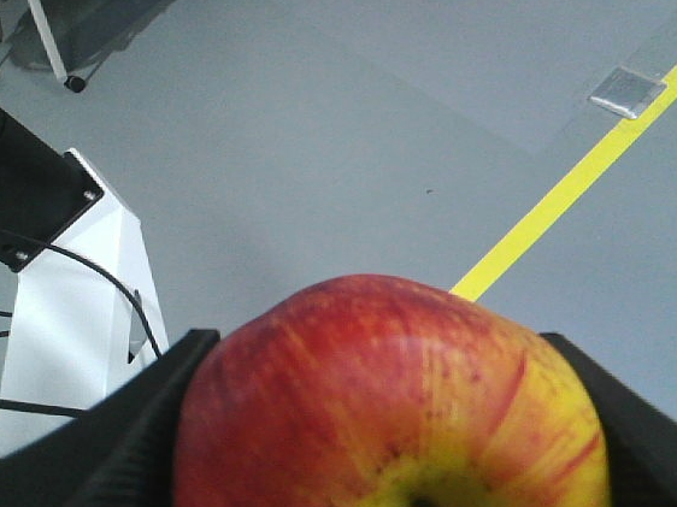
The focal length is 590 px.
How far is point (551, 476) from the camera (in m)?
0.08
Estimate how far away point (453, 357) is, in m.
0.09
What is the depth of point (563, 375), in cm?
9.5
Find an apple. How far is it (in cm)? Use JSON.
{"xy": [378, 406], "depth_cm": 8.2}
